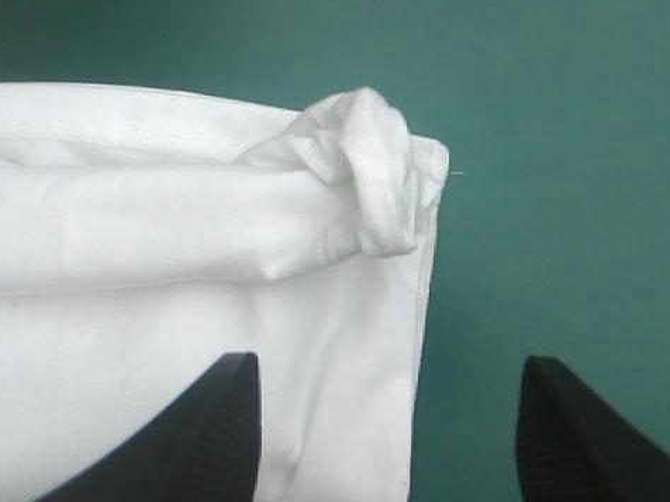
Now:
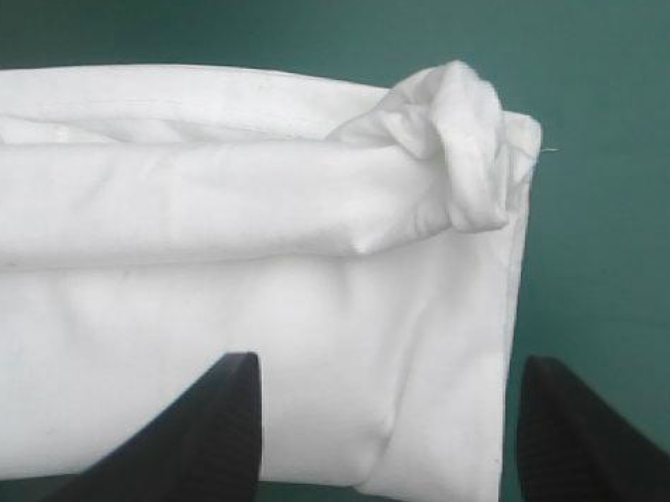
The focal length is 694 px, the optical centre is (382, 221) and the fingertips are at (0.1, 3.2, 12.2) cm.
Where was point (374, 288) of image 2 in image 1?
[282, 314]
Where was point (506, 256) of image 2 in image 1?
[414, 279]
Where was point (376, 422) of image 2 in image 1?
[284, 449]
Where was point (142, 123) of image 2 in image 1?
[35, 144]
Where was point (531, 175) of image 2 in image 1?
[439, 198]
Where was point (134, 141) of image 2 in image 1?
[25, 163]
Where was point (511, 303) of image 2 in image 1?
[420, 324]
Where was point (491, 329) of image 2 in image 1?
[400, 352]
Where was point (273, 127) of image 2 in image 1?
[179, 149]
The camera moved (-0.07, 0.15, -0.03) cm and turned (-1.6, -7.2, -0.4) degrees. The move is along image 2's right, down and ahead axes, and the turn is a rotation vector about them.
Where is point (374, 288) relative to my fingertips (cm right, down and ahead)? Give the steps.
In image 1: (282, 314)
Lens distortion: small
Without the rotation = (282, 314) rotated by (1.6, 7.2, 0.4) degrees = (370, 293)
Parallax in y = 293 - 288 = 5 px, too small to triangulate
Depth ≈ 24.0 cm
Right of the camera = (x - centre x) · depth / focal length = (374 - 382) · 24.0 / 694 = -0.3 cm
Down from the camera = (y - centre y) · depth / focal length = (288 - 221) · 24.0 / 694 = 2.3 cm
Offset = (right, down, depth) - fingertips = (-0.3, 2.3, 24.0) - (0.1, 3.2, 12.2) = (-0.4, -0.9, 11.8) cm
Between the fingers? no
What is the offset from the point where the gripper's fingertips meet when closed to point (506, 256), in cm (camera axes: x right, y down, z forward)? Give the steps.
In image 1: (414, 279)
Lens distortion: small
Without the rotation = (414, 279) rotated by (1.6, 7.2, 0.4) degrees = (502, 261)
Parallax in y = 261 - 256 = 5 px, too small to triangulate
Depth ≈ 24.2 cm
Right of the camera = (x - centre x) · depth / focal length = (506 - 382) · 24.2 / 694 = 4.3 cm
Down from the camera = (y - centre y) · depth / focal length = (256 - 221) · 24.2 / 694 = 1.2 cm
Offset = (right, down, depth) - fingertips = (4.3, 1.2, 24.2) - (0.1, 3.2, 12.2) = (4.2, -2.0, 12.0) cm
Between the fingers? no
